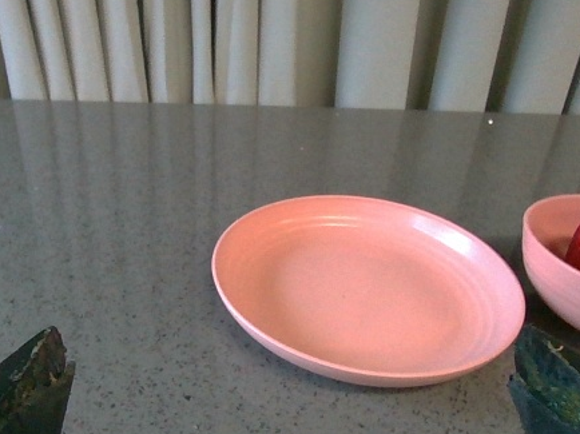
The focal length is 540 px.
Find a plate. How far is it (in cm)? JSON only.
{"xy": [366, 287], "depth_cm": 36.4}
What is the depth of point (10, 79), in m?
0.735
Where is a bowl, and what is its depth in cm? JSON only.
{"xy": [567, 287], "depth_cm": 29.9}
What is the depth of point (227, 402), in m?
0.280
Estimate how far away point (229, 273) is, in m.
0.350
